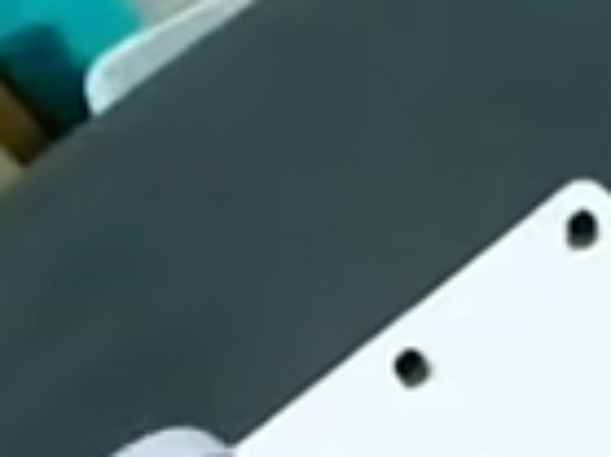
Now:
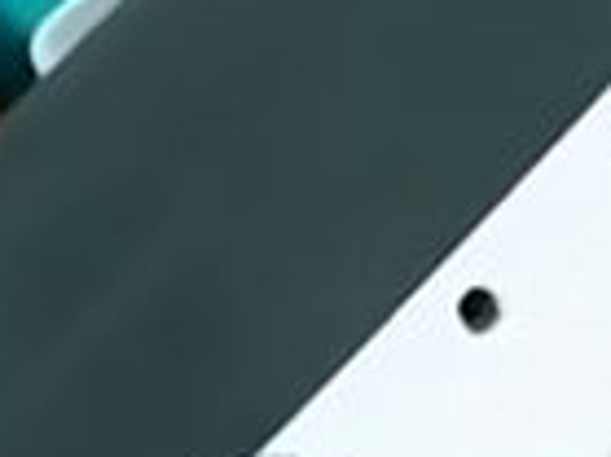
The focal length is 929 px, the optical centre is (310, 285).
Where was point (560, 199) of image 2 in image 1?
[495, 286]
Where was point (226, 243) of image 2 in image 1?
[217, 286]
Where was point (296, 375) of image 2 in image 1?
[252, 404]
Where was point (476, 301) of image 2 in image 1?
[410, 360]
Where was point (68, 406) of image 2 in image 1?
[66, 403]
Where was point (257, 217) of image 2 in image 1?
[245, 268]
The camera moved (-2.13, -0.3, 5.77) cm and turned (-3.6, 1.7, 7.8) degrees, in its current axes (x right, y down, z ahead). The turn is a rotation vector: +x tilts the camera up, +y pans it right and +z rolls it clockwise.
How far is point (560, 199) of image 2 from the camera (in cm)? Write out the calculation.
In image 1: (495, 286)
Lens distortion: too large to triangulate
Depth by eye ≈ 27.6 cm
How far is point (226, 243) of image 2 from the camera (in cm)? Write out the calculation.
In image 1: (217, 286)
Lens distortion: small
Corrected for the turn = (217, 286) rotated by (3.6, -1.7, -7.8) degrees = (186, 242)
Disparity in x = 186 − 226 = -40 px
Pixels from centre = 186 − 310 = -124 px
Depth = (focal length × move right − pixels from centre × move ahead) / disparity = (929 × (-2.13) − (-124) × 5.77) / (-40) = (-1978.77 − (-715.48)) / (-40) = -1263.29 / (-40) = 31.6 cm
